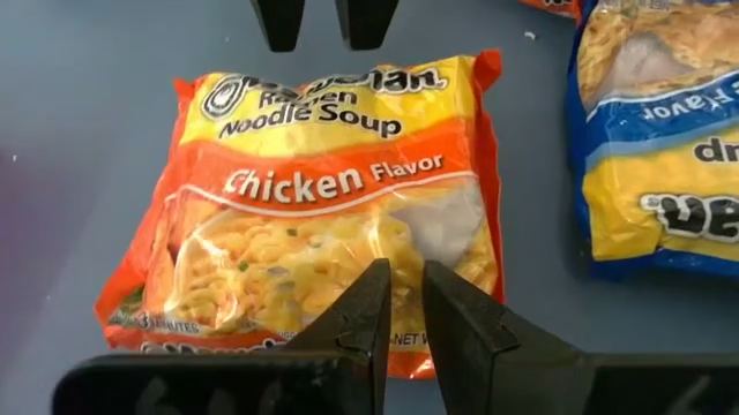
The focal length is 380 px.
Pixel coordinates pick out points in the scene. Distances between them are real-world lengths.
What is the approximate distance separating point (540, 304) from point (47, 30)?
1.047 feet

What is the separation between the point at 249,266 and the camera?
4.15 inches

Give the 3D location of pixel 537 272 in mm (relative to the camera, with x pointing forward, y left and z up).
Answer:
(123, -54, -20)

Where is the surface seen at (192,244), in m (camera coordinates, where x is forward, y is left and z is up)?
(0.111, 0.054, -0.010)

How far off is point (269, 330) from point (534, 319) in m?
0.081

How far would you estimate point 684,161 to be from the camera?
3.96 inches

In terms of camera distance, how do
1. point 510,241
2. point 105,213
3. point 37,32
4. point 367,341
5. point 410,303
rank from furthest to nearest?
1. point 37,32
2. point 105,213
3. point 510,241
4. point 410,303
5. point 367,341

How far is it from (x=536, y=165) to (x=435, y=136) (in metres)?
0.049

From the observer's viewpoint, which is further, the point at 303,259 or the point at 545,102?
the point at 545,102

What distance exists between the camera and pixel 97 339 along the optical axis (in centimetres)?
14.1

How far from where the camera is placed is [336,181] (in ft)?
0.360

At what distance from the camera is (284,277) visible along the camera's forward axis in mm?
104

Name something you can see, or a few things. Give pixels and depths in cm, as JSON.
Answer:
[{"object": "yellow-and-blue packet", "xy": [658, 127], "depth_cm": 10.7}]

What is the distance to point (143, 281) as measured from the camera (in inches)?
4.76

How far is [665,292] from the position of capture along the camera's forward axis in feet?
0.372

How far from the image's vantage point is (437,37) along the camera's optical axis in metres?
0.173

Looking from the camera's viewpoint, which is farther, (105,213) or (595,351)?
(105,213)

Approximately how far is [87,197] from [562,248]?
20.3cm
